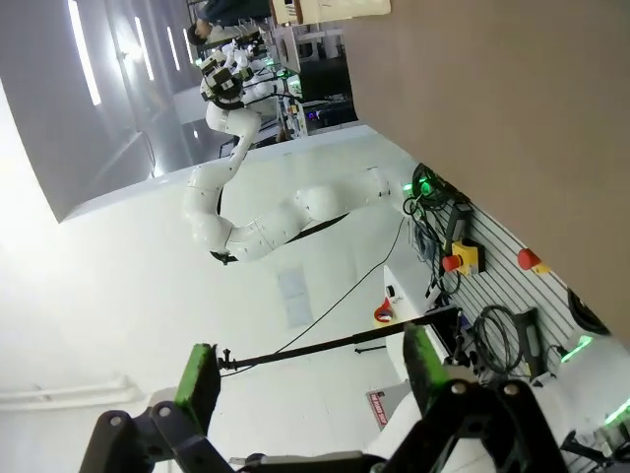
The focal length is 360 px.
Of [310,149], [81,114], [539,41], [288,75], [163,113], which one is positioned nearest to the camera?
[539,41]

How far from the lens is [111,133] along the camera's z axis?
318.9cm

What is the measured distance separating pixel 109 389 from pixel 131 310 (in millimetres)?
1153

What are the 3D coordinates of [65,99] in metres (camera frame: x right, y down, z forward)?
(-2.108, -1.216, 2.281)

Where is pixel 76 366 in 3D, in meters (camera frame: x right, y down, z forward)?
(-2.237, 1.152, 2.644)

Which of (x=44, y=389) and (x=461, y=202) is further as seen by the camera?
(x=44, y=389)

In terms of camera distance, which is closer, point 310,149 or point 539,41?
point 539,41

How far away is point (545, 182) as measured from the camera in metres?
0.397

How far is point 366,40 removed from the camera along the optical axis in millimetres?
826

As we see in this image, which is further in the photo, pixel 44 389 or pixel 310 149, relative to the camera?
pixel 44 389

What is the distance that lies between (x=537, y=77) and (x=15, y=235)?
290.4 centimetres

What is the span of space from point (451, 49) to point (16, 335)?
367.0 cm

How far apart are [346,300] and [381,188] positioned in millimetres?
1793

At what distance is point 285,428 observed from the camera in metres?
2.722

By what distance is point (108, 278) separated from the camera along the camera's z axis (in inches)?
88.04

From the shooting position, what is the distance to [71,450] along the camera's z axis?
8.179ft

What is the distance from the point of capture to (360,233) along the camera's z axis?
96.72 inches

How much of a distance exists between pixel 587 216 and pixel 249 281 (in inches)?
90.30

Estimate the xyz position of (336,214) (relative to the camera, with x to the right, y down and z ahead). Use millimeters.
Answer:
(60, -82, 1004)

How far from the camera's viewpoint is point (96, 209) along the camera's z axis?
1.986 metres

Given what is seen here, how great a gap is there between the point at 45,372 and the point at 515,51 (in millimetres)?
4034

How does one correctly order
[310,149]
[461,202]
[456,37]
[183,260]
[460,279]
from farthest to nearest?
[183,260] > [310,149] > [460,279] > [461,202] > [456,37]

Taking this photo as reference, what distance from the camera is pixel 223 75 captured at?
2.969ft
